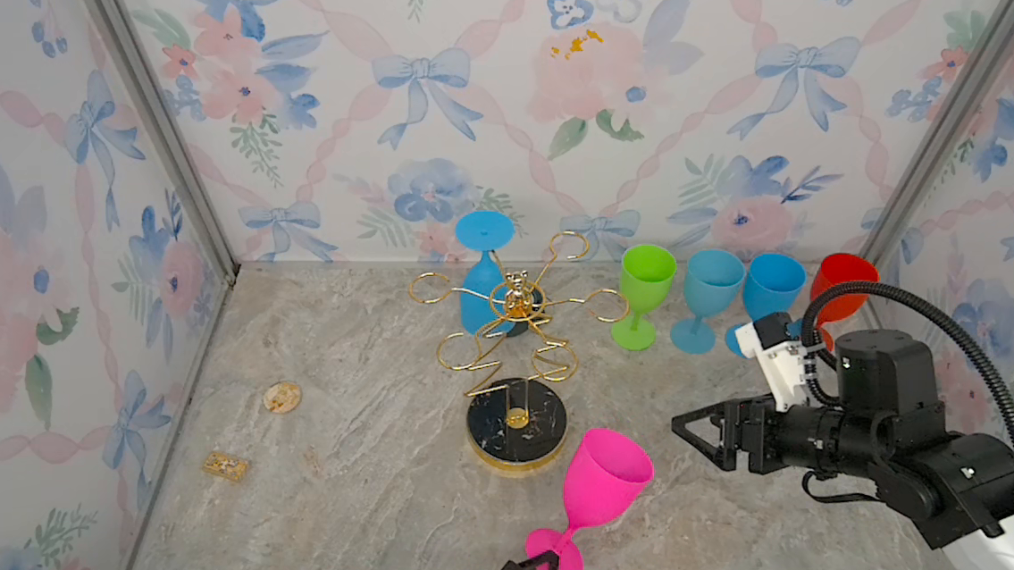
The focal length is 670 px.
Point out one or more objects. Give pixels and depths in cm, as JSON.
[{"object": "green wine glass", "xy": [648, 273], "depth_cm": 100.6}, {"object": "gold wire glass rack", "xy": [509, 363], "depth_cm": 109.9}, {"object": "square cracker piece", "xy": [235, 469], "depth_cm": 95.9}, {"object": "round cracker piece", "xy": [280, 398], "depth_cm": 104.5}]
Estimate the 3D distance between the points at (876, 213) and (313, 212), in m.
0.997
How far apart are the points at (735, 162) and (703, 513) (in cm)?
57.2
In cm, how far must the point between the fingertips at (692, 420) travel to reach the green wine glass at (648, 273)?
35.4
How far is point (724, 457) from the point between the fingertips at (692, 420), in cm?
9.3
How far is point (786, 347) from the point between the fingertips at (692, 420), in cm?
13.1
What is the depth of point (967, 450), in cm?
49.6
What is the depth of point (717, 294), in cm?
101.9
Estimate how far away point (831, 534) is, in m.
0.916
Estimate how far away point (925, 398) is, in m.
0.522
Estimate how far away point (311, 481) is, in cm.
96.4
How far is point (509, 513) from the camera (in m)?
0.934
